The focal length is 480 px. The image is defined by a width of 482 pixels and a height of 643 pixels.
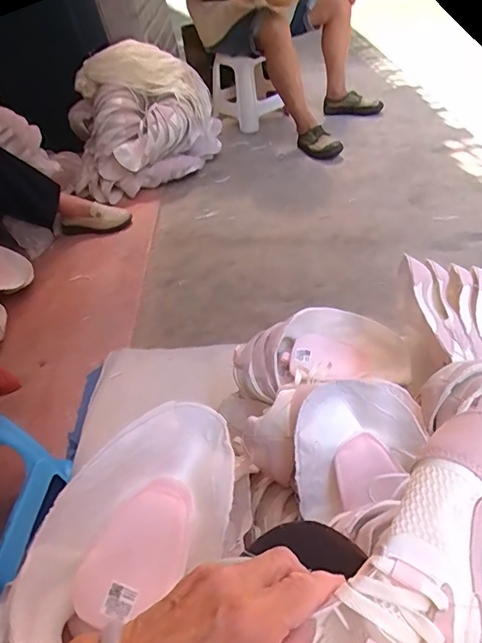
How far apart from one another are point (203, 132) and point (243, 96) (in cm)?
45.5

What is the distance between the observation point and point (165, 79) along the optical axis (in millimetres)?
1699

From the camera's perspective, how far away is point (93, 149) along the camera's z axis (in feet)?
5.570

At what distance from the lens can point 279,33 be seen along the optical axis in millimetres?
1797

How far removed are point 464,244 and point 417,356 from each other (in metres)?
0.659

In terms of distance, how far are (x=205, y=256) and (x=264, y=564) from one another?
1140mm

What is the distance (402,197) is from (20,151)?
123.9cm

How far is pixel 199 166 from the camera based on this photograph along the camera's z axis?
1.892 meters

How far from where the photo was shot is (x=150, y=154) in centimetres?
168.5

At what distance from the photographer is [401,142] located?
1.890 m

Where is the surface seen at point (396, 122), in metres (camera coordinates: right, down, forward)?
(0.646, -0.828, 2.015)

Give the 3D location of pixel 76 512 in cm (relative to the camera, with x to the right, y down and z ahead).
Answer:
(-14.2, 16.5, 41.7)

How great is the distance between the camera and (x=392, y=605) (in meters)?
0.243

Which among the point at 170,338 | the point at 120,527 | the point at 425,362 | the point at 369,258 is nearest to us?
the point at 120,527

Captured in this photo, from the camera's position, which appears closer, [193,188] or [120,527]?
[120,527]

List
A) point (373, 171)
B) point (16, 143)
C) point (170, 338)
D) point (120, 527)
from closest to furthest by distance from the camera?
1. point (120, 527)
2. point (170, 338)
3. point (16, 143)
4. point (373, 171)

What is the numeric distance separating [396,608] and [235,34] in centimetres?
223.1

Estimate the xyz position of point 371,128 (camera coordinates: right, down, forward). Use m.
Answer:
(0.539, -0.797, 2.000)

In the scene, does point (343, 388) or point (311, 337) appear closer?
point (343, 388)

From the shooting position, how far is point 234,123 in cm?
221.3

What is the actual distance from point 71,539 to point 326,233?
1.174m

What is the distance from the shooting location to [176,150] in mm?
1743

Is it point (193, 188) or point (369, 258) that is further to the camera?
point (193, 188)
